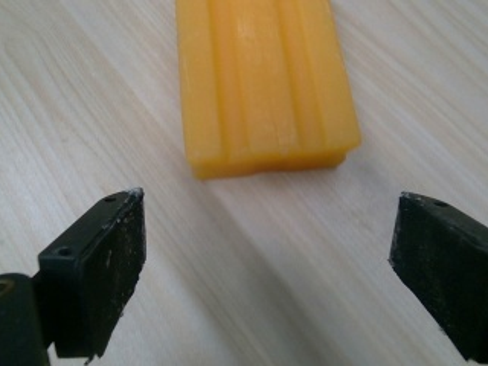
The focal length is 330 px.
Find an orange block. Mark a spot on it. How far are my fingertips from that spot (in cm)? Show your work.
Where the fingertips would meet: pixel (262, 202), depth ≈ 11.2 cm
Orange block: pixel (266, 84), depth ≈ 14.3 cm
Ahead = object depth − fingertip depth = 14.3 − 11.2 = 3.1 cm
Right of the fingertips ≈ 0.4 cm
Down from the fingertips ≈ -4.9 cm
Straight-line distance = √(ahead² + right² + down²) = √(3.1² + 0.4² + (-4.9)²) = 5.8 cm
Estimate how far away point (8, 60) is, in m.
0.177
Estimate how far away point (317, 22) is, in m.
0.153
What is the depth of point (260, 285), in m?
0.148
